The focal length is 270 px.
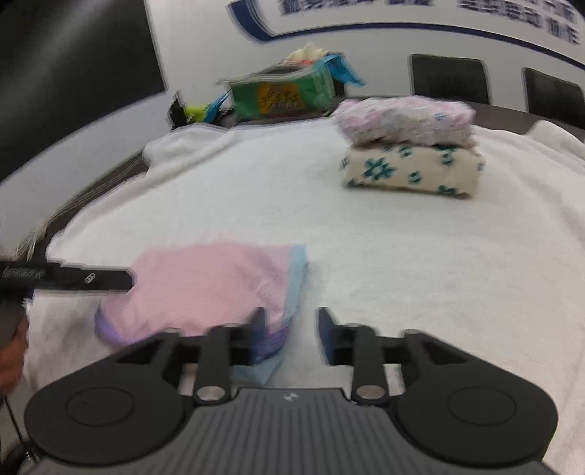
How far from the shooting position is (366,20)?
1712mm

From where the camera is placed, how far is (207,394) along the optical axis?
0.056 metres

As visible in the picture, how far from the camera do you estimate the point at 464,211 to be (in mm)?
247

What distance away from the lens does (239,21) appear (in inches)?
78.22

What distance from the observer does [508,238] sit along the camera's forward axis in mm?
200

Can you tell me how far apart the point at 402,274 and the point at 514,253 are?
114 millimetres

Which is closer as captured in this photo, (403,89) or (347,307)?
(347,307)

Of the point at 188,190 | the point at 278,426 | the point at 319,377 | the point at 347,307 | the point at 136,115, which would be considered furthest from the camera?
the point at 136,115

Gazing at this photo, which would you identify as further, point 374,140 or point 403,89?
point 403,89

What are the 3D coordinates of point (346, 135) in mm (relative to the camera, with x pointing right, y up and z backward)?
(61, 127, -286)

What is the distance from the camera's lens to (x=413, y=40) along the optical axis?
168.9 cm

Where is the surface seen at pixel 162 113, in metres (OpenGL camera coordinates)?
(-1.251, 1.295, -2.183)

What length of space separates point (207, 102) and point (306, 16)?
1395 mm

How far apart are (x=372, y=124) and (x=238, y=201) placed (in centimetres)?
21.0

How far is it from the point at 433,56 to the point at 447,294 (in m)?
1.639

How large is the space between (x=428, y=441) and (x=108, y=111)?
98.95 inches

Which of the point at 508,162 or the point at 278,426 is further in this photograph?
the point at 508,162

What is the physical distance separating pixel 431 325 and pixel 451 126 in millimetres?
210

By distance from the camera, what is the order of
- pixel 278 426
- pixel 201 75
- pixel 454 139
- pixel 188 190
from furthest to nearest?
pixel 201 75 → pixel 188 190 → pixel 454 139 → pixel 278 426

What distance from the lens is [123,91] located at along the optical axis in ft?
5.694

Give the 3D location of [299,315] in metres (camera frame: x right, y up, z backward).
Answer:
(0.005, -0.050, -0.195)

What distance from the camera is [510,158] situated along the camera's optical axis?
0.315 m

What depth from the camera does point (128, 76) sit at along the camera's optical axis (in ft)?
5.676
